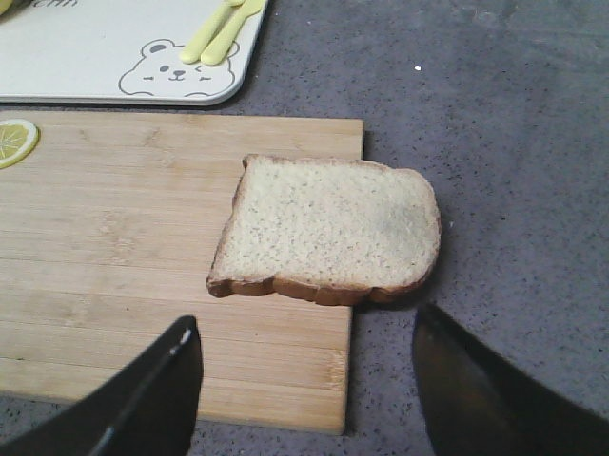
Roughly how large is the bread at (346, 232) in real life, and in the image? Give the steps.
Real size ≈ 13.4 cm
Endpoints: (227, 224), (438, 239)
Size in the image = √((438 - 227)² + (239 - 224)²) = 212 px
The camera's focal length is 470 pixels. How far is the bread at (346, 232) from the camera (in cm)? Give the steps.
Depth = focal length · real size / size in the image = 470 · 13.4 / 212 = 29.7 cm
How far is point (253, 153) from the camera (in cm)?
36.6
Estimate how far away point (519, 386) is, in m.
0.076
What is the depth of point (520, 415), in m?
0.068
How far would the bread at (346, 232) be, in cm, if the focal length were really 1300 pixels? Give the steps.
Depth = focal length · real size / size in the image = 1300 · 13.4 / 212 = 82.2 cm
